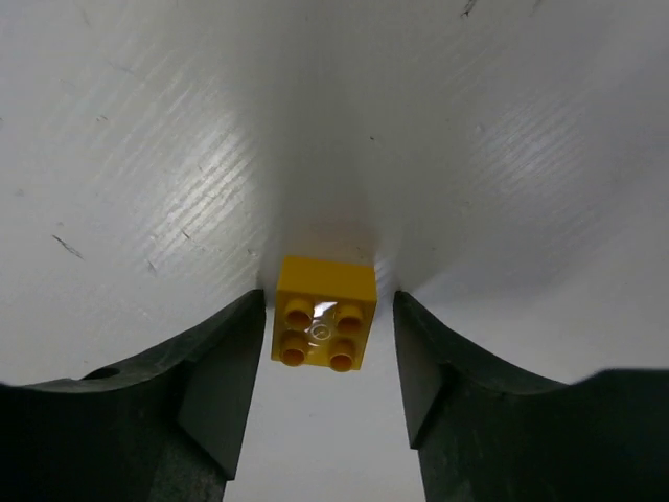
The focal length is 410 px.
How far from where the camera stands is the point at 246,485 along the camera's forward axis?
0.21m

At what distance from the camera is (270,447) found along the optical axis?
0.642ft

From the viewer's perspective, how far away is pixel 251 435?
0.19m

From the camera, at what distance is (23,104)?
0.383 ft

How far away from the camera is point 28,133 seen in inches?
4.76

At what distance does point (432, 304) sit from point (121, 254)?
4.41 inches

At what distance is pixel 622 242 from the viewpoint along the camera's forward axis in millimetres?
138

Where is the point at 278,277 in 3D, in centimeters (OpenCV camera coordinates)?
(-2.3, 1.1, 14.6)

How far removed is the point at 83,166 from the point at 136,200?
18 mm

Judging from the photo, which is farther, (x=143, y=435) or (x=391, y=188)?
(x=391, y=188)

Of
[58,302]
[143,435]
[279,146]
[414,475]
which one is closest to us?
[143,435]

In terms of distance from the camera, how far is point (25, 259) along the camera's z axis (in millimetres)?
143

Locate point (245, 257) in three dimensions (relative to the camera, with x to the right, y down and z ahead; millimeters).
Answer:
(-34, 3, 142)

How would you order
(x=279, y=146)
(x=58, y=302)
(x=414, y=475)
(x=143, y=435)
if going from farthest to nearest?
(x=58, y=302) → (x=279, y=146) → (x=414, y=475) → (x=143, y=435)

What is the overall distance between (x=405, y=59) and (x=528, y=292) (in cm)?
9.2

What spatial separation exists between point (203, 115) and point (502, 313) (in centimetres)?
12.3

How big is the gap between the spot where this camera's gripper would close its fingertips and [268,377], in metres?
0.05

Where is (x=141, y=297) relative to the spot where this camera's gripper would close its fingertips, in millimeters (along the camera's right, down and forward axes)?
(-69, -1, 2)

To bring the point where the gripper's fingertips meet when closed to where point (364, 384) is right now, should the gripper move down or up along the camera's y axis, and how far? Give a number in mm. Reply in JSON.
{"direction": "down", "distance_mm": 39}

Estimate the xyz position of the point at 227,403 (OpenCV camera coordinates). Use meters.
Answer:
(-0.029, 0.038, 0.100)

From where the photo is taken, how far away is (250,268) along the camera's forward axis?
14.4 centimetres

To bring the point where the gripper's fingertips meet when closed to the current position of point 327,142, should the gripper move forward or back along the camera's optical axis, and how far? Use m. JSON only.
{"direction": "back", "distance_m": 0.027}

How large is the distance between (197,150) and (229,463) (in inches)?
3.47

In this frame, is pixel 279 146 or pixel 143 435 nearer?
pixel 143 435

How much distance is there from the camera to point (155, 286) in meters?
0.15

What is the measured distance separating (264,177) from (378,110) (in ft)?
0.13

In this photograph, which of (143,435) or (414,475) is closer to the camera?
(143,435)
